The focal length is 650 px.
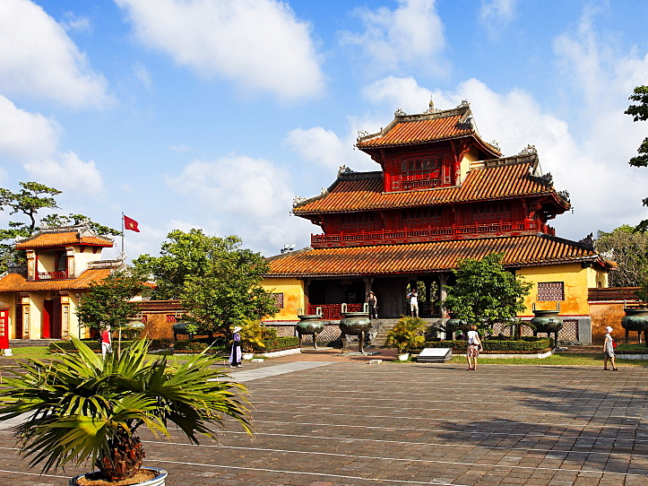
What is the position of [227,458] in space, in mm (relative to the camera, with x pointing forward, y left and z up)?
(8914, 1301, -2916)

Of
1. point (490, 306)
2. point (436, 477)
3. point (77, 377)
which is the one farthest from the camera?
point (490, 306)

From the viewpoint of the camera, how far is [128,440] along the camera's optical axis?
5.05 meters

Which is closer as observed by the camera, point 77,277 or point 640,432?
point 640,432

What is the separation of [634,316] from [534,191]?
34.0 feet

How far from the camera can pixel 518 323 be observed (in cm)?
2432

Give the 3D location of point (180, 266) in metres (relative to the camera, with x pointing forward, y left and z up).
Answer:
(41.29, 8.93, -1.49)

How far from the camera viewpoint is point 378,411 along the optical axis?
12.5 m

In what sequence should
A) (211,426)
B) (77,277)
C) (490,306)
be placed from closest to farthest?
1. (211,426)
2. (490,306)
3. (77,277)

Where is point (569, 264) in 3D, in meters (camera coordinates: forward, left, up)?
(28.83, -11.15, -1.00)

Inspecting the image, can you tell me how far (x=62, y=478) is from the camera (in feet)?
26.5

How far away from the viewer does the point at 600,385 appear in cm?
1533

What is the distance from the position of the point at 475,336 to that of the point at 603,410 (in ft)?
27.0

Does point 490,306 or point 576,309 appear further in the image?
point 576,309

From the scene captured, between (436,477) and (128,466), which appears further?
(436,477)

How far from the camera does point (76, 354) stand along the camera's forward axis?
5506mm

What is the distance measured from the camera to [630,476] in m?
7.22

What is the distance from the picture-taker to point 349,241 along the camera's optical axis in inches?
1450

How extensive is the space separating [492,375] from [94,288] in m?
21.5

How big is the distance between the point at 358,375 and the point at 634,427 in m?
10.0

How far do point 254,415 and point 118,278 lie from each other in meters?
22.7

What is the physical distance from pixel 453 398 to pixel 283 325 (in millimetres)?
21420

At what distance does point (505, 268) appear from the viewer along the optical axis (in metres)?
30.0
